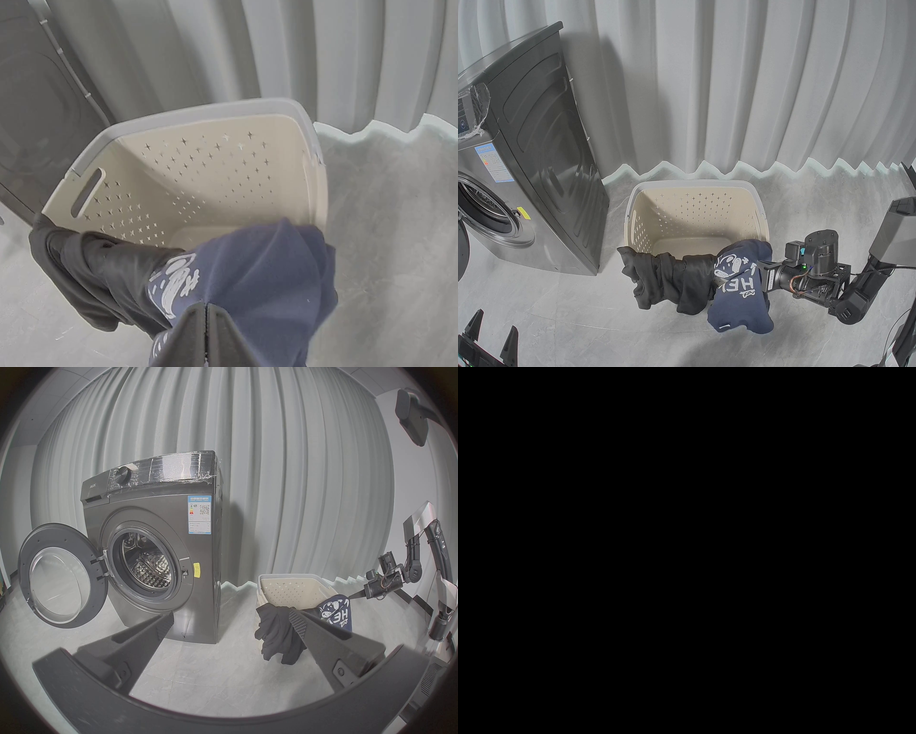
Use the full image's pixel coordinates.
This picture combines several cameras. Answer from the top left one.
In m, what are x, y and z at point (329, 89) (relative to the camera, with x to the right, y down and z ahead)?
(0.316, -0.289, 0.646)

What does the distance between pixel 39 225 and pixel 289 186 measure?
41.3 cm

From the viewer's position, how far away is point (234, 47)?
1.904 feet

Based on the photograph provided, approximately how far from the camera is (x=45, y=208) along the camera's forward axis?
27.6cm

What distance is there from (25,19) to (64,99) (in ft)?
0.799

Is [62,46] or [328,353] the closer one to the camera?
[328,353]

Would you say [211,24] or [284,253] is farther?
[211,24]

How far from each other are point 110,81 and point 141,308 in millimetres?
732

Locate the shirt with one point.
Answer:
[270,271]

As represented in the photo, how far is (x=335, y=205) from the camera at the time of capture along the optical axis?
0.582m

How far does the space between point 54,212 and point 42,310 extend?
553 mm

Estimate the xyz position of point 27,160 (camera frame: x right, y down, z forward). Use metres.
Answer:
(-0.460, -0.056, 0.394)

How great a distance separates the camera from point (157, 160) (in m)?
0.448

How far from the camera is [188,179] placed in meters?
0.478

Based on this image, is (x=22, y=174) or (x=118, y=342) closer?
(x=22, y=174)

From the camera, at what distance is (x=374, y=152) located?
2.204ft

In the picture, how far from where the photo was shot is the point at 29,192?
396mm

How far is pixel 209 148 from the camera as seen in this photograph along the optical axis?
1.332 feet
